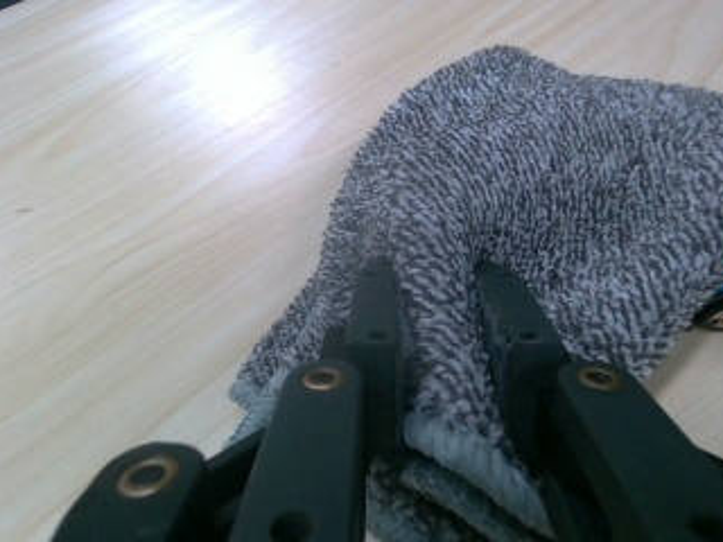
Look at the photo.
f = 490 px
The grey looped-pile terry cloth at (586, 179) lies at roughly 4.6 inches from the camera.
Subtracting the depth of pixel (188, 315) from that of pixel (290, 138) gives 1.3 inches.
Out of pixel (570, 238) and pixel (690, 333), closest to the camera is pixel (570, 238).
Checking pixel (523, 143) against pixel (100, 326), the one with less depth is pixel (523, 143).
